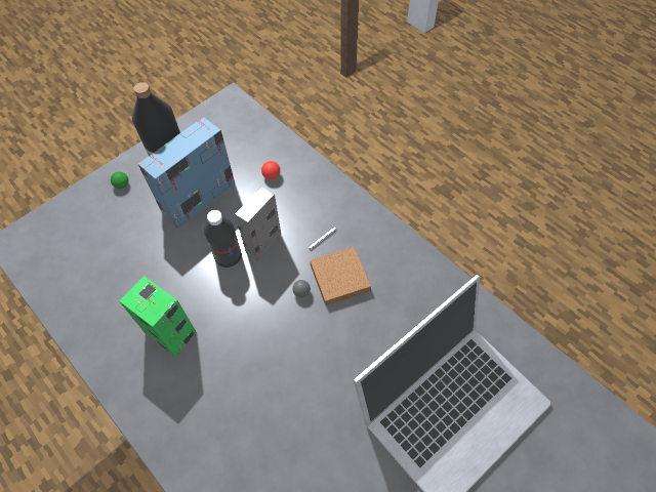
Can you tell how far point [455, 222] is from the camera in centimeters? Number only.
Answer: 236.9
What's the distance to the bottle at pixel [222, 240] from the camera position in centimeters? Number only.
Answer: 117.6
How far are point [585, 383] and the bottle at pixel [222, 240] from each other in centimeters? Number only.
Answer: 80.5
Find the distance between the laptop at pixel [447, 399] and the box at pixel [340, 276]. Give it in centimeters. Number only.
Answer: 34.2
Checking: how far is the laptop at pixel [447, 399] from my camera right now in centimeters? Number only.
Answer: 110.5
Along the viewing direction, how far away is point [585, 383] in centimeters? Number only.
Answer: 112.8
